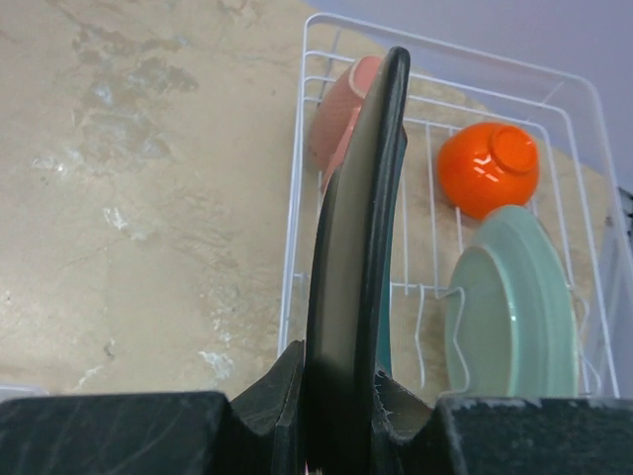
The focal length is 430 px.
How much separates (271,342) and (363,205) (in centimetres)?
31.7

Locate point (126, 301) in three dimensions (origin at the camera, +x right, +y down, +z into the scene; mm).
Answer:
(-161, 54, 371)

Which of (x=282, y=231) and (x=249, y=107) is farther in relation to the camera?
(x=249, y=107)

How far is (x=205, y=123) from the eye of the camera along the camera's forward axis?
44.3 centimetres

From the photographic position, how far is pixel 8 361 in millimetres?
338

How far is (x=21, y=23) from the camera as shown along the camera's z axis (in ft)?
1.43

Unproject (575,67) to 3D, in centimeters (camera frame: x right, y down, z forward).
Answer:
(28.3, -18.6, 45.3)

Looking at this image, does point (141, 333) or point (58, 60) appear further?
point (58, 60)

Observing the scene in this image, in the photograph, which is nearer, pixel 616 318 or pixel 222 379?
pixel 222 379

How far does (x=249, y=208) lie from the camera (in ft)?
1.39

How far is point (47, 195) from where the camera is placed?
386mm

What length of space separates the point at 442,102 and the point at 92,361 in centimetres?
45.7

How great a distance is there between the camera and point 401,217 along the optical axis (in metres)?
0.45

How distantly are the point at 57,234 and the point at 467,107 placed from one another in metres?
0.46

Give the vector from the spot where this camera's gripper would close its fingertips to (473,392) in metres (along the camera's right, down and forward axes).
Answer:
(0.108, 0.075, 0.158)

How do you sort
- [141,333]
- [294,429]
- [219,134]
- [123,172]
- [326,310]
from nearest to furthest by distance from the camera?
1. [294,429]
2. [326,310]
3. [141,333]
4. [123,172]
5. [219,134]

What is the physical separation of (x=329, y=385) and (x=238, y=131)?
0.39 m

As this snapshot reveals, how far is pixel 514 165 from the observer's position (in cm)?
40.6

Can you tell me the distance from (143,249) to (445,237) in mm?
300

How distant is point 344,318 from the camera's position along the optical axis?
0.09m

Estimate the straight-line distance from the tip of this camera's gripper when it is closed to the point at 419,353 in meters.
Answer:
0.28

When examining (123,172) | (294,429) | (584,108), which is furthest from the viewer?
(584,108)

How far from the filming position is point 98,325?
36.0 centimetres

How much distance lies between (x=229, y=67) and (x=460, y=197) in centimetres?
28.3

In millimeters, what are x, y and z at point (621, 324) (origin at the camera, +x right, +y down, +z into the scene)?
(369, 105, 494)

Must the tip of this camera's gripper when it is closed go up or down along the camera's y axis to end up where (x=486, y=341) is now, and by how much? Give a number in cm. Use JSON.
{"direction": "down", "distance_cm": 3.4}

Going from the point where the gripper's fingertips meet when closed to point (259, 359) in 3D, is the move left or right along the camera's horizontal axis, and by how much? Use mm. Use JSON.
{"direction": "left", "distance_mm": 55}
